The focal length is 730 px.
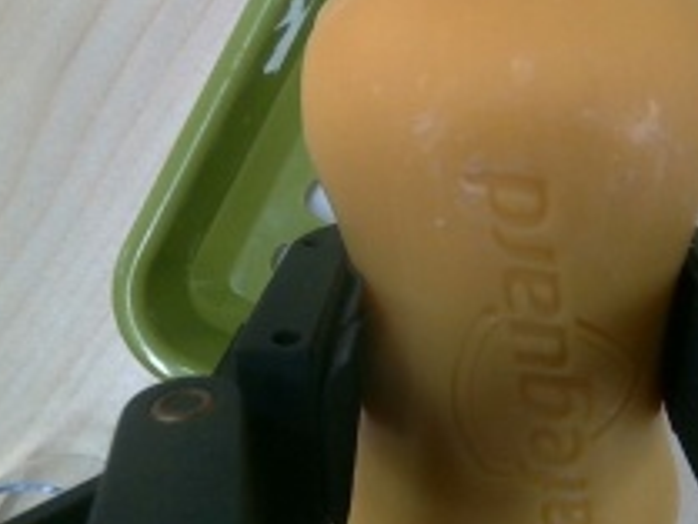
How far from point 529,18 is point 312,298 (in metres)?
0.038

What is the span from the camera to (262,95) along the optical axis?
0.159m

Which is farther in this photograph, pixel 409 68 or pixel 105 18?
pixel 105 18

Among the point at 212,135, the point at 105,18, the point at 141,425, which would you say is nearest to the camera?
the point at 141,425

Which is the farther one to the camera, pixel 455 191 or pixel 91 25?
pixel 91 25

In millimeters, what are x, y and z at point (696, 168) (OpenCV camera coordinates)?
(37, -10, 74)

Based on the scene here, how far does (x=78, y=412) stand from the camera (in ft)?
0.623

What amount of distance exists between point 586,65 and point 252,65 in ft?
0.304

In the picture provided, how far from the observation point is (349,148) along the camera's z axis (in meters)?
0.079

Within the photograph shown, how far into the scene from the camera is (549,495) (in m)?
0.082

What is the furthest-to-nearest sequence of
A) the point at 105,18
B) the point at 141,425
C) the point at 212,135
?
the point at 105,18 → the point at 212,135 → the point at 141,425

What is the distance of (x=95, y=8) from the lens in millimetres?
182

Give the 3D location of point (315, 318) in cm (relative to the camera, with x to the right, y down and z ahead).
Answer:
(-0.3, 0.6, 7.7)

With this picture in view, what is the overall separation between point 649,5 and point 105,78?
0.144 m

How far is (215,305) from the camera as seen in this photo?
171 millimetres

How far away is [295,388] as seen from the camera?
72 mm

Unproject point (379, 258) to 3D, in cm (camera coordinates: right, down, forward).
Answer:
(0.4, 0.0, 8.1)

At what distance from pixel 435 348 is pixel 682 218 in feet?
0.102

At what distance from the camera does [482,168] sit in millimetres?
72

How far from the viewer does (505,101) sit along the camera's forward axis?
0.070m

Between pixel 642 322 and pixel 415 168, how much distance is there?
3.2 cm

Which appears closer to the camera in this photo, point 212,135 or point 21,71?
point 212,135
